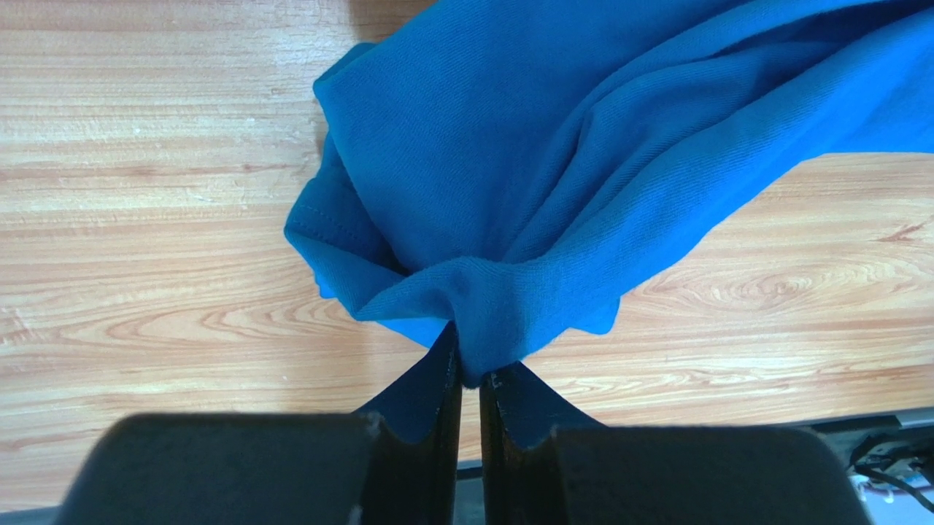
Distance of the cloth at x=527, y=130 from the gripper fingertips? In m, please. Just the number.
0.067
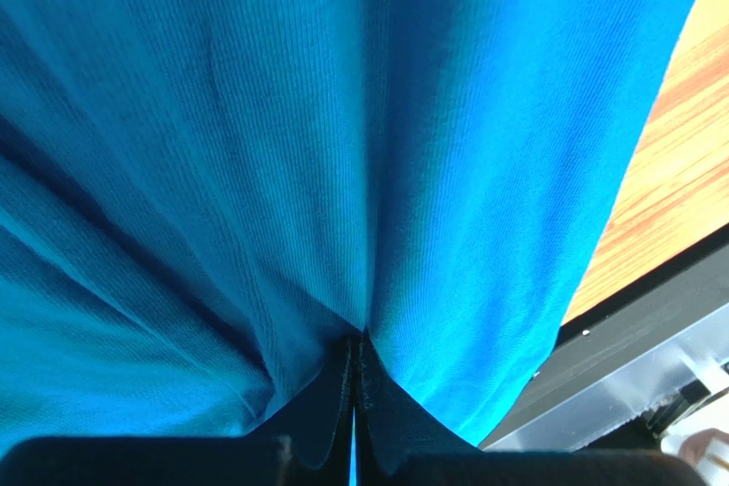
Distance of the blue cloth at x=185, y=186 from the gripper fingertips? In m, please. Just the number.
0.073
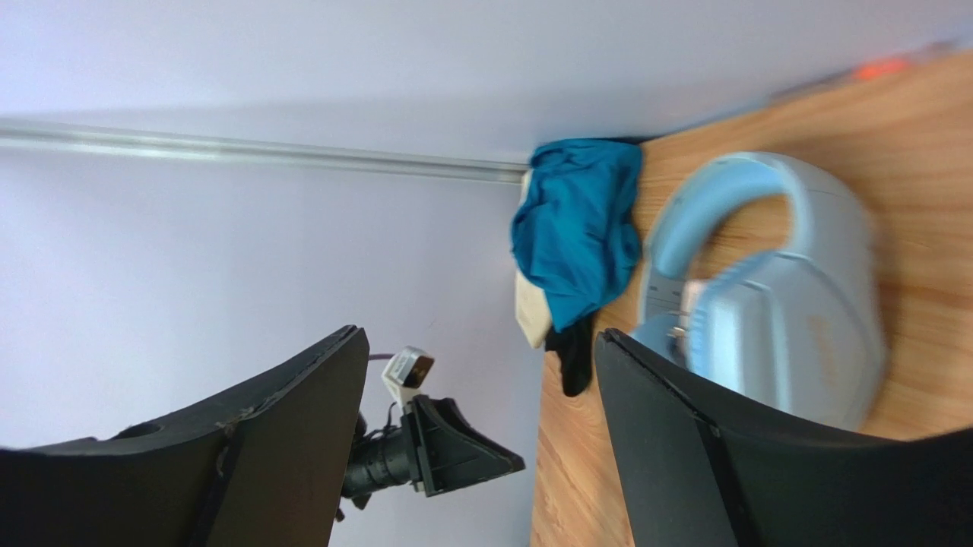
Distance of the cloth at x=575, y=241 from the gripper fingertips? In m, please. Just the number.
0.431
